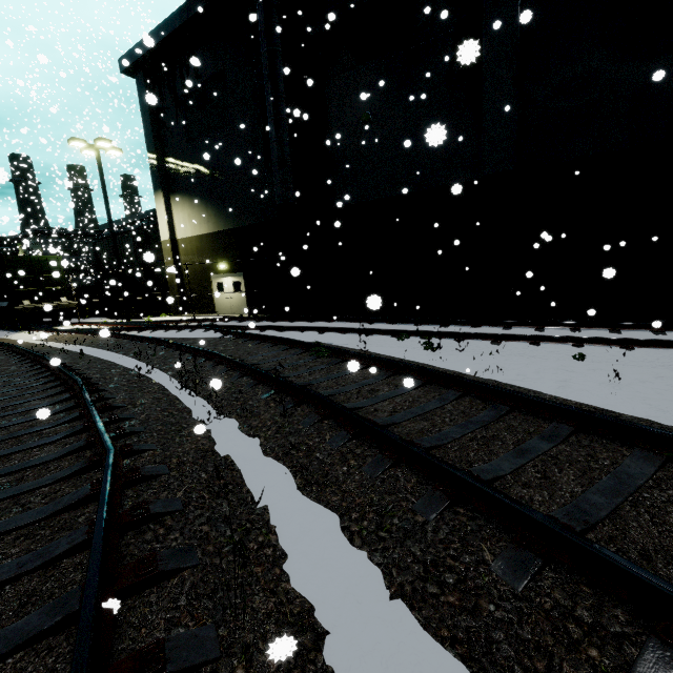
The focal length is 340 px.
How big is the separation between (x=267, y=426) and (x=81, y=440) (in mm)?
2571

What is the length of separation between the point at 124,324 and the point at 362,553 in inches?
739

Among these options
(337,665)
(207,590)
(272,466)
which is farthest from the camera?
(272,466)

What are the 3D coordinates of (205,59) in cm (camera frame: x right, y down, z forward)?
(-698, -1477, 1794)

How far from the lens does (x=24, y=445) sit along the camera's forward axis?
4594 millimetres

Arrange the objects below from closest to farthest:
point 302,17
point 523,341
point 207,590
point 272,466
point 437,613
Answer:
point 437,613 → point 207,590 → point 272,466 → point 523,341 → point 302,17

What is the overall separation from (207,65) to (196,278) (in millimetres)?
11602

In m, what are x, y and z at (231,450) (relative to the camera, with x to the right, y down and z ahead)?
(-1.34, 1.46, 4.30)

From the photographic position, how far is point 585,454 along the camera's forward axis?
3496 mm

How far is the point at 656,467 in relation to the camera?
10.3ft

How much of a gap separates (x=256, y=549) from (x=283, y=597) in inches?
19.7

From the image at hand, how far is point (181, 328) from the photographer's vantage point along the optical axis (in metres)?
13.9

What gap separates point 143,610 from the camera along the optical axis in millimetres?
2154

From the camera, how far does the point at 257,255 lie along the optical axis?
18625 millimetres

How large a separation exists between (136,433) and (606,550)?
17.0 feet

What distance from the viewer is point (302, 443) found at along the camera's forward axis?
166 inches

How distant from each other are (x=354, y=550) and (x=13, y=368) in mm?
11582

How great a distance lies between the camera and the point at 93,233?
7206 centimetres

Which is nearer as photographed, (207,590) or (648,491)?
(207,590)

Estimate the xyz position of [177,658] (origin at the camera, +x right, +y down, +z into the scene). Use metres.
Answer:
(-0.85, 1.71, 1.79)

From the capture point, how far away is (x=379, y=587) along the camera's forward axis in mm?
2297

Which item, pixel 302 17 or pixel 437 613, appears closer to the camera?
pixel 437 613

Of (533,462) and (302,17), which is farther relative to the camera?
(302,17)
